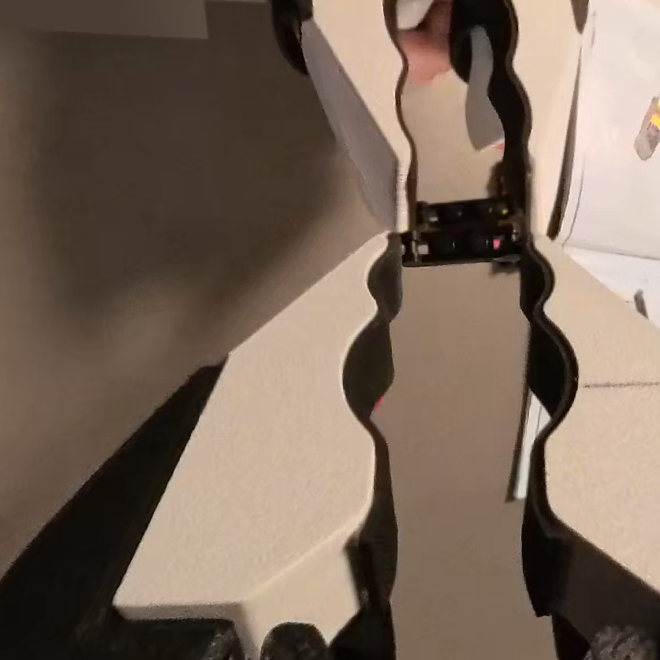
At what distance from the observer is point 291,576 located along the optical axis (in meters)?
0.070

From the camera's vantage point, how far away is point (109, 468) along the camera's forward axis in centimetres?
8.7

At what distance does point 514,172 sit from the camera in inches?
6.36

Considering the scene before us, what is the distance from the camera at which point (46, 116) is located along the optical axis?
28.1cm

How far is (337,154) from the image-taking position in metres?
0.293

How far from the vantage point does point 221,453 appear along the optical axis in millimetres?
86
